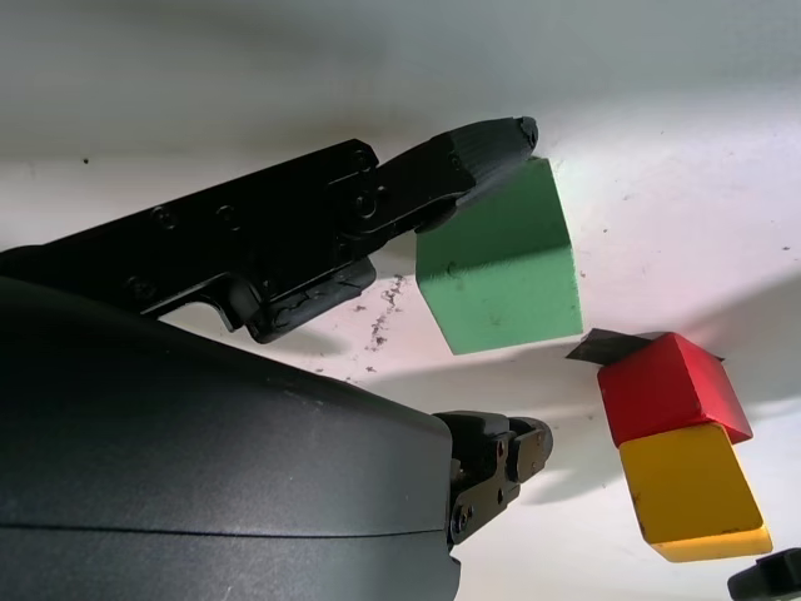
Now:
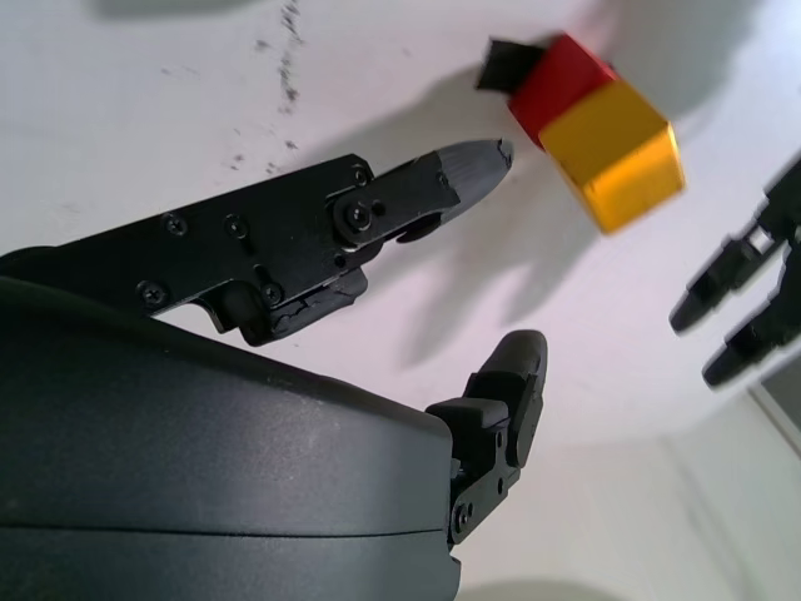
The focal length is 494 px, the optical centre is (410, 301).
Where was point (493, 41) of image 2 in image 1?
[595, 330]
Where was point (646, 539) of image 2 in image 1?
out of view
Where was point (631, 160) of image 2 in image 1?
[710, 538]
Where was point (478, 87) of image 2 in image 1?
[568, 356]
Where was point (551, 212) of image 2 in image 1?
hidden
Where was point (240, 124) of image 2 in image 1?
[327, 352]
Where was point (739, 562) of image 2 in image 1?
out of view
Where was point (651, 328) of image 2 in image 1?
hidden
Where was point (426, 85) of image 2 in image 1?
[515, 349]
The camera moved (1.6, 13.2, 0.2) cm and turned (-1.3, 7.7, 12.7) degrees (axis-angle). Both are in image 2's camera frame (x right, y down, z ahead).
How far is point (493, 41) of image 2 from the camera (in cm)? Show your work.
Same point in image 1: (595, 330)
Lens distortion: small
Without the rotation = (595, 330) rotated by (1.3, -7.7, -12.7) degrees = (524, 285)
Shift in y = 285 − 41 = 244 px
Pixels from centre = 285 − 301 = -16 px
Depth = (focal length × move down − pixels from centre × move ahead) ÷ shift = (494 × 13.2 − (-16) × 0.2) ÷ 244 = (6520.8 − (-3.2)) ÷ 244 = 6524 ÷ 244 = 26.7 cm
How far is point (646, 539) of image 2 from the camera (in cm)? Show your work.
Same point in image 1: out of view, so can't triangulate
Depth ≈ 78.4 cm
